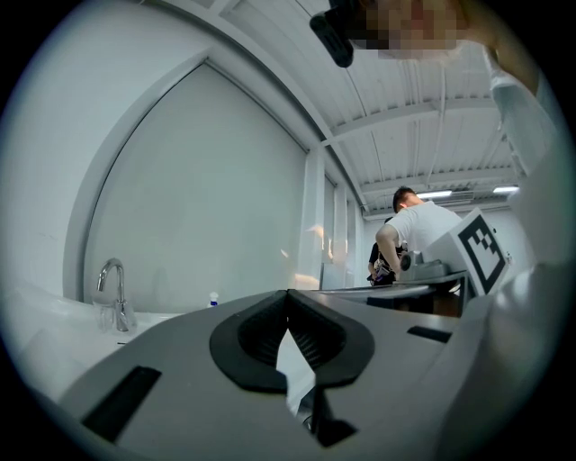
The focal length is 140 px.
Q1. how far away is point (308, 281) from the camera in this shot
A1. 119.9 cm

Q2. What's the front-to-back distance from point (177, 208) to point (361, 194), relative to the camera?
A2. 196.7 cm

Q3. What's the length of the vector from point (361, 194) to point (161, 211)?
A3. 299.3 cm

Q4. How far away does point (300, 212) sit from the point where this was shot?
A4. 136.5 cm

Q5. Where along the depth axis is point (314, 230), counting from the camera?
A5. 128.4 cm

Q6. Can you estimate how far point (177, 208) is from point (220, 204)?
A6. 23.3 cm

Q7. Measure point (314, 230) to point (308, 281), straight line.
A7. 48.1 cm

